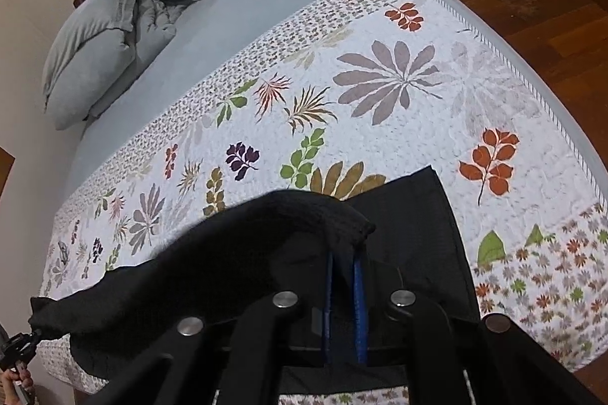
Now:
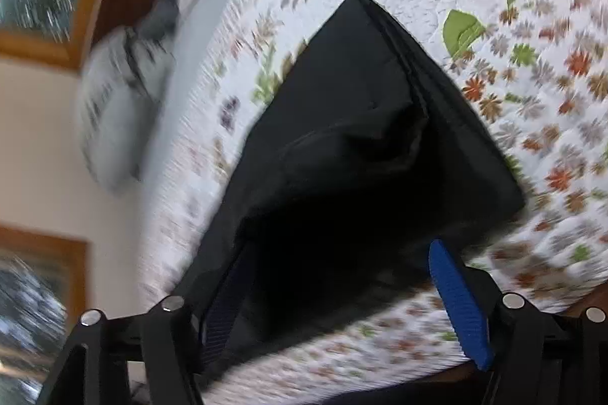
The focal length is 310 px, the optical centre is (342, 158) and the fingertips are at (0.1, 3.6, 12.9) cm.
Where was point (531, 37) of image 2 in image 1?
[527, 277]
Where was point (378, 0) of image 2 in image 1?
[443, 182]
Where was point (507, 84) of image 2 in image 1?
[502, 297]
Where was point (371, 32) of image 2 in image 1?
[445, 226]
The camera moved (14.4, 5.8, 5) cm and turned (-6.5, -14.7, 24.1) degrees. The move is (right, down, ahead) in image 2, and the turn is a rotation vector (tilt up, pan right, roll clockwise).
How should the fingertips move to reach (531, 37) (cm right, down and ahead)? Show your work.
Match in image 1: (527, 277)
Lens distortion: too large to triangulate
Depth by eye ≈ 13.1 cm
Right of the camera ≈ 9.9 cm
Down from the camera ≈ -6.4 cm
Offset = (right, down, depth) − fingertips = (9.9, -6.4, 13.1) − (0.1, 3.6, 12.9) = (9.8, -10.0, 0.2) cm
Between the fingers? no
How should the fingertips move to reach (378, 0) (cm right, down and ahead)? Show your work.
Match in image 1: (443, 182)
Lens distortion: noticeable, but triangulation still works here
Corrected for the turn = (443, 182) rotated by (6.5, 14.7, -24.1) degrees = (533, 81)
Shift in x = 533 − 378 = 155 px
Pixels from centre = 533 − 342 = 191 px
Depth = (focal length × move right − pixels from centre × move ahead) / shift = (310 × 14.4 − 191 × 5) / 155 = (4464 − 955) / 155 = 3509 / 155 = 22.6 cm
Right of the camera ≈ 3.0 cm
Down from the camera ≈ -12.9 cm
Offset = (right, down, depth) − fingertips = (3.0, -12.9, 22.6) − (0.1, 3.6, 12.9) = (2.9, -16.5, 9.7) cm
Between the fingers? no
